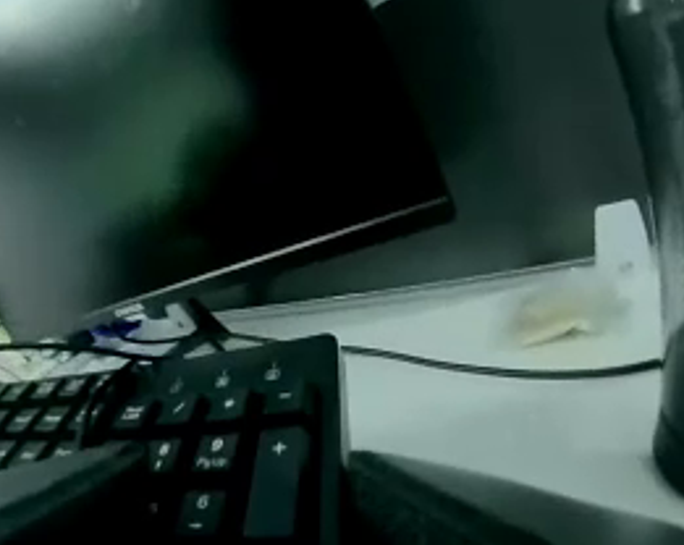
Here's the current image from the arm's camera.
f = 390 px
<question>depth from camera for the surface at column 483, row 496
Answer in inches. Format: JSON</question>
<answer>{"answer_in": 3.1}</answer>
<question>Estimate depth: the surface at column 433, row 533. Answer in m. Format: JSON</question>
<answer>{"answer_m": 0.075}</answer>
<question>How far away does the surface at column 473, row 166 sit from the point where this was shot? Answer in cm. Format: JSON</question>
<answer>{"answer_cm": 31.4}</answer>
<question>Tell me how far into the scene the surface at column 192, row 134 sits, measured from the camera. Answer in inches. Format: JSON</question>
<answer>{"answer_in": 10.4}</answer>
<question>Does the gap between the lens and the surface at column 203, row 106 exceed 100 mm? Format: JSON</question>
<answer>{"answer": true}</answer>
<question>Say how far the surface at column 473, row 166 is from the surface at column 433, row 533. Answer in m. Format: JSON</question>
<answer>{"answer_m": 0.288}</answer>
